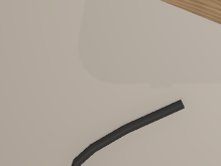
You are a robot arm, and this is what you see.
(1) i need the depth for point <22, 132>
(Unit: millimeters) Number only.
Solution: 247
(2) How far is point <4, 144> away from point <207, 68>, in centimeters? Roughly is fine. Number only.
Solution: 15
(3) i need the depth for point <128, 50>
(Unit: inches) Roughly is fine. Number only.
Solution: 9
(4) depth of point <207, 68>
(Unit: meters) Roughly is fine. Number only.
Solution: 0.23
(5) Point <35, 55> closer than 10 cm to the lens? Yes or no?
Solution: No.
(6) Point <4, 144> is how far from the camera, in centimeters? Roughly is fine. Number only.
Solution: 25
